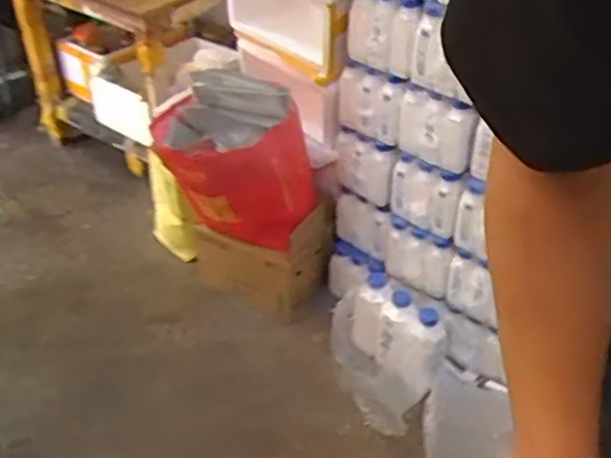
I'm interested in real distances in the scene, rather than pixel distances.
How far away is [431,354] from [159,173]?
0.760m

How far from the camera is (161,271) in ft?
5.453

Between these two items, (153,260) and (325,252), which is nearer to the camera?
(325,252)

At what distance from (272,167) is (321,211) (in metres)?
0.179

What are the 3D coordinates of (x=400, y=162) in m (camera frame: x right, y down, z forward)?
(0.185, -0.131, 1.330)

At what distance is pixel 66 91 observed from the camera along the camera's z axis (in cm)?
205.4

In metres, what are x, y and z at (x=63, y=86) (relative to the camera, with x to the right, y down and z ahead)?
(-0.723, -0.424, 2.038)

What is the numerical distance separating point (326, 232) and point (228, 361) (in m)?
0.354

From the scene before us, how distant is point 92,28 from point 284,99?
0.886 meters

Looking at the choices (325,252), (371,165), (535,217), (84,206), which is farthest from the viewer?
(84,206)

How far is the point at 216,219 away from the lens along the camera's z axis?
1496mm

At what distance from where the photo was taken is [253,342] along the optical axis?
1519 mm

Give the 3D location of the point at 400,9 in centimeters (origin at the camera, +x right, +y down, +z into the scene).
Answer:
(16.4, -37.8, 117.2)

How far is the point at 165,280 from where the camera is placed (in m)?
1.633

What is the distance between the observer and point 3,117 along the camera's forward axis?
211.3cm

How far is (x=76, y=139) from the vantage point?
2123 mm

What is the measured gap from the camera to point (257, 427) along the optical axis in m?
1.376

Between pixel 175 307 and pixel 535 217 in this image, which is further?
pixel 175 307

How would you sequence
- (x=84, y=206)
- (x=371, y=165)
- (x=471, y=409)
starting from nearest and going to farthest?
(x=471, y=409), (x=371, y=165), (x=84, y=206)

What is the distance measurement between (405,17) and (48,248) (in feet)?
3.615

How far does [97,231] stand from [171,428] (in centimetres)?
64.0

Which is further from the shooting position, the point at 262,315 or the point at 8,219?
the point at 8,219

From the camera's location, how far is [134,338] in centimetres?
151.5
